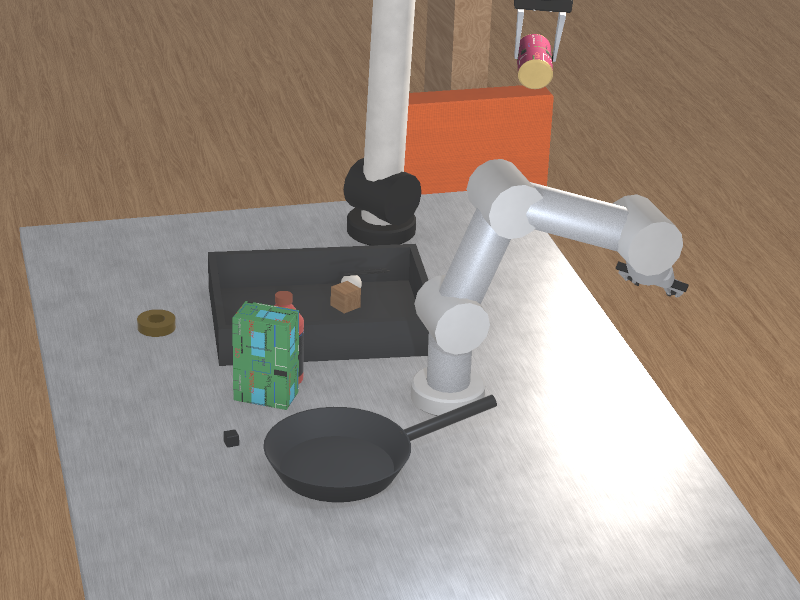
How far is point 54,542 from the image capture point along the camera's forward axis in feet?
14.25

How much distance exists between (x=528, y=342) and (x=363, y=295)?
344 millimetres

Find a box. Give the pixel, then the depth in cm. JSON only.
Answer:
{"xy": [265, 355], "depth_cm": 320.7}

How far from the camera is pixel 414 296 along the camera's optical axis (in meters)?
3.61

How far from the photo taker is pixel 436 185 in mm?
5732

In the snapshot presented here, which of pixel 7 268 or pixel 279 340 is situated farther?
pixel 7 268

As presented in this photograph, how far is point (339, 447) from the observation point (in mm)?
3142

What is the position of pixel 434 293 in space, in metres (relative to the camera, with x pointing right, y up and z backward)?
(0.058, 0.011, -3.198)

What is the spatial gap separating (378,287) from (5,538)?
4.117 feet

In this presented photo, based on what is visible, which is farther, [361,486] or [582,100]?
[582,100]

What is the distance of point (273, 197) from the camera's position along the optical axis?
235.92 inches

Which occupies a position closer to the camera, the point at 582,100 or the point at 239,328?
the point at 239,328

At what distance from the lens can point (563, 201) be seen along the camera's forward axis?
10.176 ft

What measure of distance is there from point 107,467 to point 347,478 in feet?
1.28

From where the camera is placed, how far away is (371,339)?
133.52 inches

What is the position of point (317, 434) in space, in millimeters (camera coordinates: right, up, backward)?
(-138, -225, -3166)

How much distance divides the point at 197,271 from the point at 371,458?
0.74 meters

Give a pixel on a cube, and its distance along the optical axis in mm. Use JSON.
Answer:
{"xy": [345, 297], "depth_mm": 3534}

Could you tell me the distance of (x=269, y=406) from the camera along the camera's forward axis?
3253 millimetres
